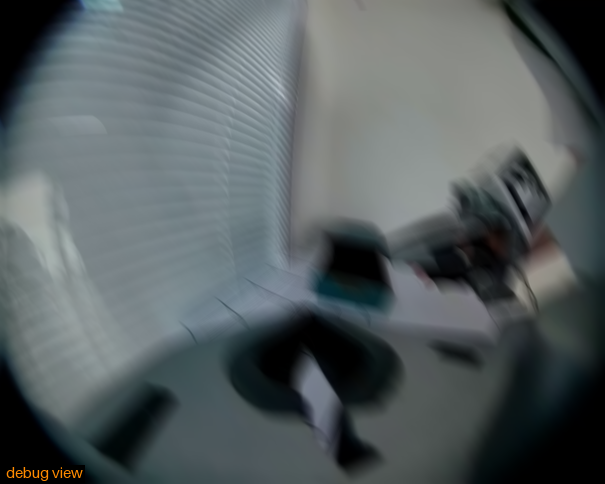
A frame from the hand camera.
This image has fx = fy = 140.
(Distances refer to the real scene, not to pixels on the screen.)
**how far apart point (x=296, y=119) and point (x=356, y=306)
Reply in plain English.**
Roughly 44.8 cm in a straight line.

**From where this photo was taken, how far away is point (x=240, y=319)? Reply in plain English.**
It's 18.4 cm away.

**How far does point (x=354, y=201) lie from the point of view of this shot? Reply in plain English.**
Approximately 54.6 cm.

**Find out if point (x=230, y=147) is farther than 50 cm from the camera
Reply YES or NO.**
NO

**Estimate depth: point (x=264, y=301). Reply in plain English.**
Its depth is about 22.8 cm.

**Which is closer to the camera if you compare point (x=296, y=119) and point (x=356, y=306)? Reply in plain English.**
Point (x=356, y=306) is in front.

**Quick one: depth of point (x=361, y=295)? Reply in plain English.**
I'd say 21.3 cm.

